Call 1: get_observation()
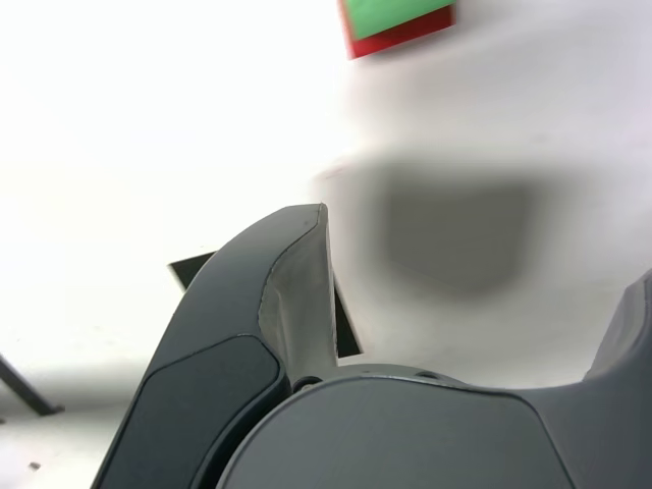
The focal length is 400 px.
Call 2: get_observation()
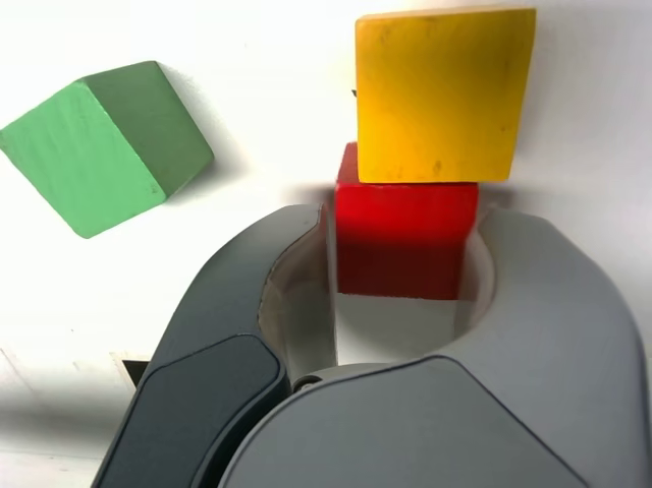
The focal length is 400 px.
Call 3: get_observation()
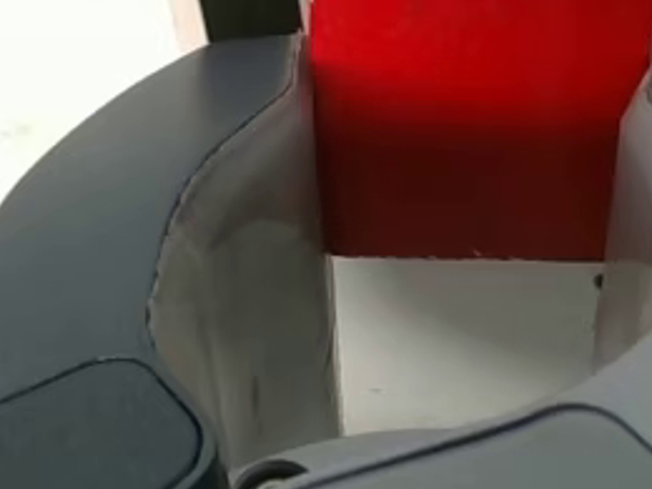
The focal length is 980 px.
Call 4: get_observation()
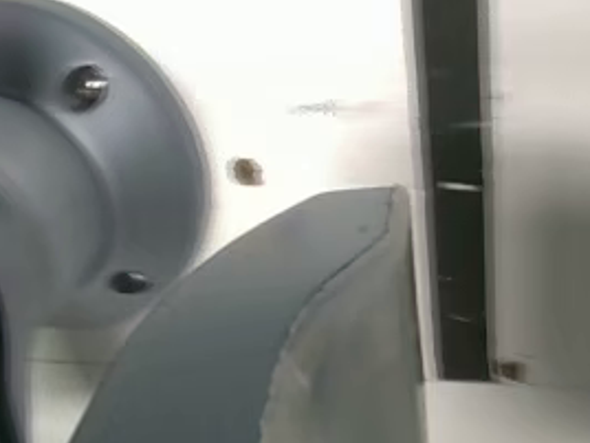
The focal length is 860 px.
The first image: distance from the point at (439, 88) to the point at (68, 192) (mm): 211
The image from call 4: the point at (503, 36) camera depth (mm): 223
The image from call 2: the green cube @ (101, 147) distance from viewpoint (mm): 114
